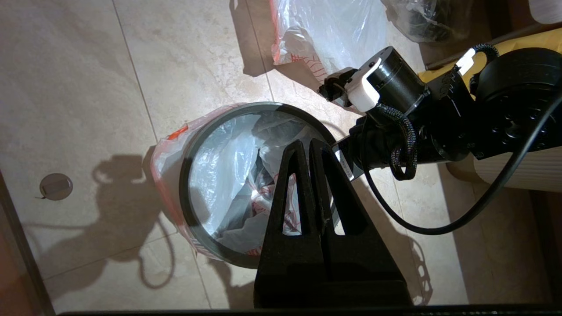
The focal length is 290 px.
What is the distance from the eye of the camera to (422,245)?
2.993 feet

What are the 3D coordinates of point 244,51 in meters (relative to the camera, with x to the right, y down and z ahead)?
(-0.092, -0.289, 0.745)

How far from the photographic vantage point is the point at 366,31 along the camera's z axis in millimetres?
646

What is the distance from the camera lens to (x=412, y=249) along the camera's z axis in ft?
2.957

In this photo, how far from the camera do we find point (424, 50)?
872mm

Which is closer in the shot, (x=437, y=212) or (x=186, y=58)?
(x=186, y=58)

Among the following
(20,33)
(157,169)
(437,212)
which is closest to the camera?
(157,169)

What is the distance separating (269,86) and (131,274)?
56.8 cm

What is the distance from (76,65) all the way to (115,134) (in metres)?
0.172

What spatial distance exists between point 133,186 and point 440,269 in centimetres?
95.3

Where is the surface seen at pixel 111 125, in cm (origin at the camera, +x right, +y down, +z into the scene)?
(-38.8, -8.5, 65.8)

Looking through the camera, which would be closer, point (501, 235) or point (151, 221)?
point (151, 221)

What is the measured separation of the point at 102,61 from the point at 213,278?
22.86 inches

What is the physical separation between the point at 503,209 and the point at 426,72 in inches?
23.53

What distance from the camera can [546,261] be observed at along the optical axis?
3.468 ft

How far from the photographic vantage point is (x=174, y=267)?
2.268ft

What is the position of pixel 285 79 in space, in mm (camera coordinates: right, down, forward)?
(14, -223, 770)

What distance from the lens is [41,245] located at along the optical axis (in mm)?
617

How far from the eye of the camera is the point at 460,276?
955mm

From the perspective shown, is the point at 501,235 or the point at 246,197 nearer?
the point at 246,197

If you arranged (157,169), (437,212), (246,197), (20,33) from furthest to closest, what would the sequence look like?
(437,212) > (20,33) > (246,197) > (157,169)

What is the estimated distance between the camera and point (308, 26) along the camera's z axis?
1.638 ft

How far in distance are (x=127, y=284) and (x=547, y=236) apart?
1383 millimetres
